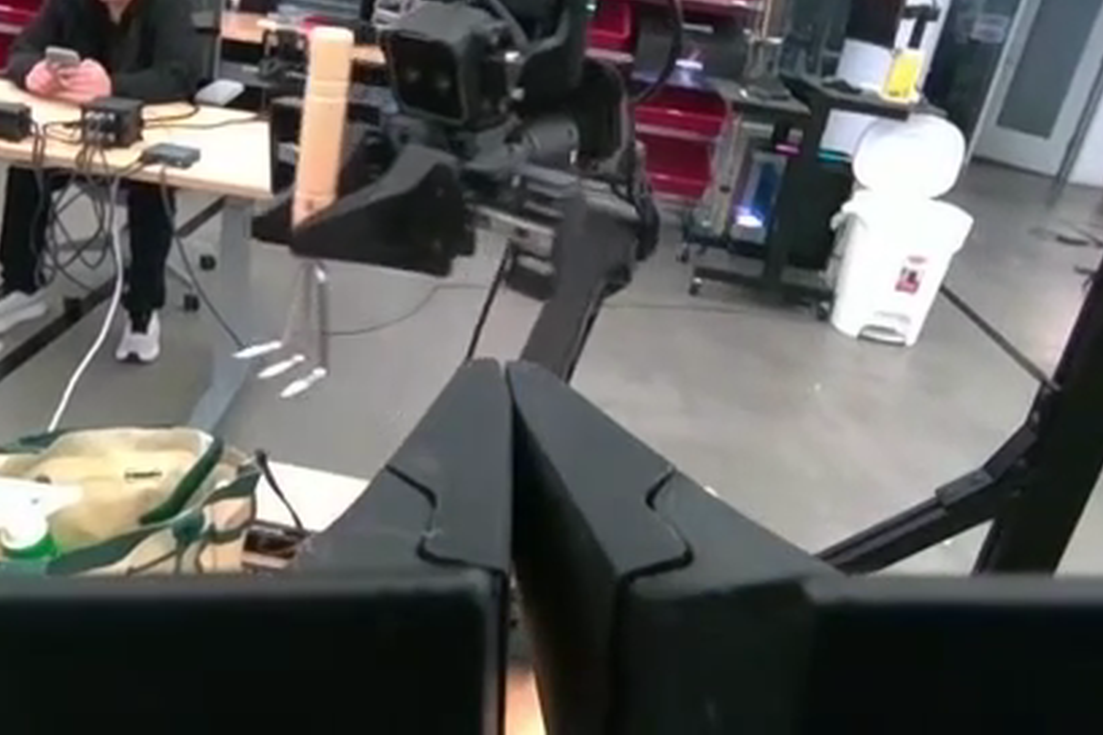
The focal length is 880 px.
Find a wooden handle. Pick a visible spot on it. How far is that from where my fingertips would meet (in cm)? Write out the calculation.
Where the fingertips would meet: pixel (507, 409), depth ≈ 11.0 cm
Wooden handle: pixel (320, 166), depth ≈ 37.0 cm
Ahead = object depth − fingertip depth = 37.0 − 11.0 = 26.0 cm
Right of the fingertips ≈ -5.5 cm
Down from the fingertips ≈ -5.7 cm
Straight-line distance = √(ahead² + right² + down²) = √(26.0² + (-5.5)² + (-5.7)²) = 27.2 cm
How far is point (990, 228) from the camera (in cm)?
520.0
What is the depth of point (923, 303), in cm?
355.8
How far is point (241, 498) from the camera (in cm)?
62.3
